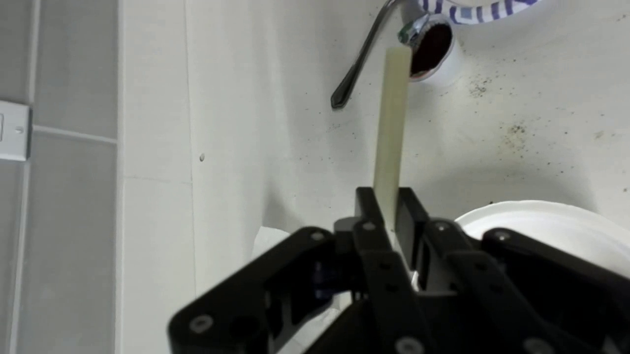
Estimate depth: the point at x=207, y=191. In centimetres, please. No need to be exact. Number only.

54

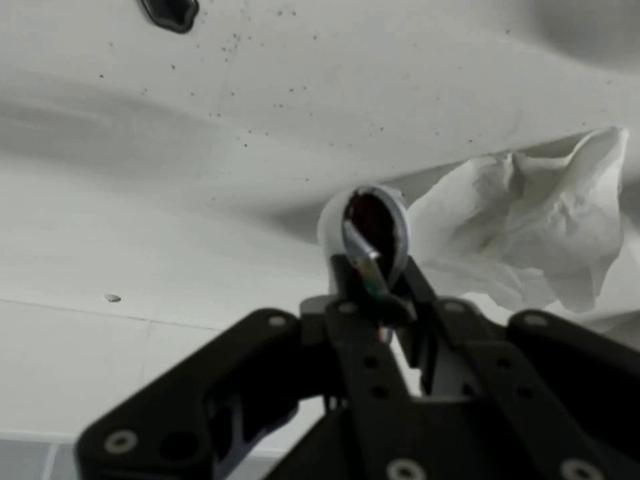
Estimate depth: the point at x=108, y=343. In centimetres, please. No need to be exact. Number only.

40

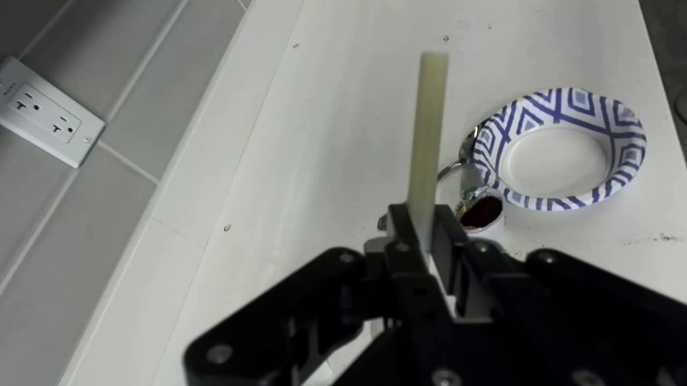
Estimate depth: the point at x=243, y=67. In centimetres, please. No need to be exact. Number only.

71

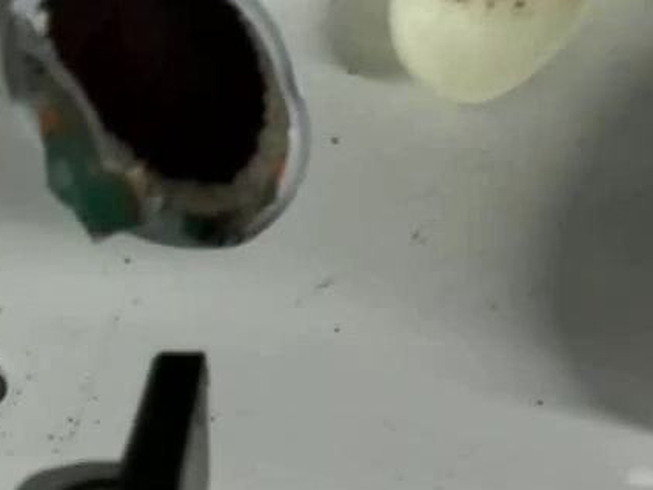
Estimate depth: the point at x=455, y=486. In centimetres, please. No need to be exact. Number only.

31

